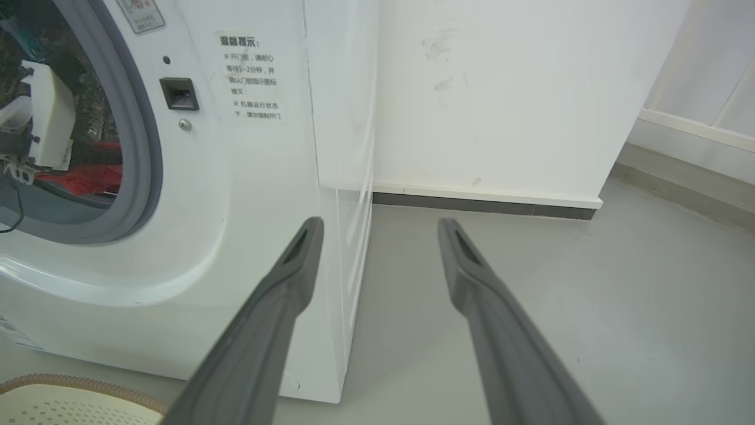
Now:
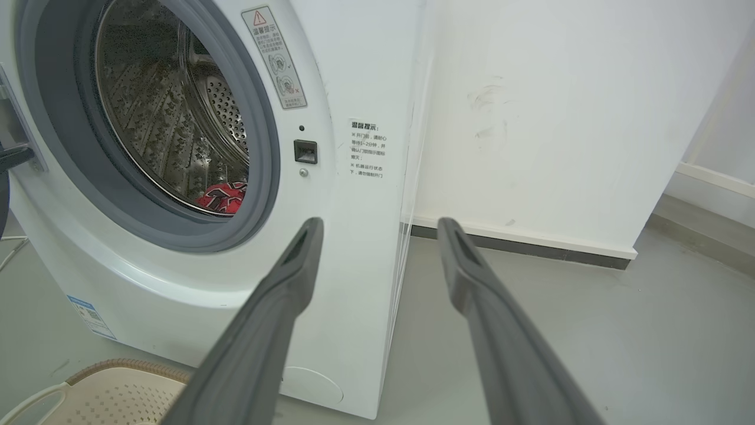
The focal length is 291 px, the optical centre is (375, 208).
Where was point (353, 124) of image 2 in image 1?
[222, 39]
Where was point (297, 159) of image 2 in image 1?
[171, 106]
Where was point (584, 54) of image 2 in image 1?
out of view
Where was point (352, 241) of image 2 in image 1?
[263, 210]
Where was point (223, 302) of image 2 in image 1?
[137, 299]
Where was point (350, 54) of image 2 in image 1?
out of view
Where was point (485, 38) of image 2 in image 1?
out of view
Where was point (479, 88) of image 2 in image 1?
[434, 33]
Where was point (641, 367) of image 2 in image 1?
[610, 315]
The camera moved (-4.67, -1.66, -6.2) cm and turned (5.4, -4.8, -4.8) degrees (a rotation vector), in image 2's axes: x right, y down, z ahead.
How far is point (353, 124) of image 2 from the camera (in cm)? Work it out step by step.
Same point in image 1: (222, 39)
Lens distortion: small
Corrected for the turn = (222, 39) rotated by (-5.4, 4.8, 4.8) degrees = (270, 69)
Parallax in x = 270 - 353 = -83 px
Pixels from centre = 270 - 375 = -105 px
Depth = (focal length * move right - pixels from centre * move ahead) / parallax = (291 * (-4.67) - (-105) * (-6.2)) / (-83) = (-1358.97 - 651) / (-83) = -2009.97 / (-83) = 24.2 cm
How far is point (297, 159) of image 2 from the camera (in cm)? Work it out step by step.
Same point in image 1: (171, 106)
Lens distortion: small
Corrected for the turn = (171, 106) rotated by (-5.4, 4.8, 4.8) degrees = (218, 126)
Parallax in x = 218 - 297 = -79 px
Pixels from centre = 218 - 375 = -157 px
Depth = (focal length * move right - pixels from centre * move ahead) / parallax = (291 * (-4.67) - (-157) * (-6.2)) / (-79) = (-1358.97 - 973.4) / (-79) = -2332.37 / (-79) = 29.5 cm
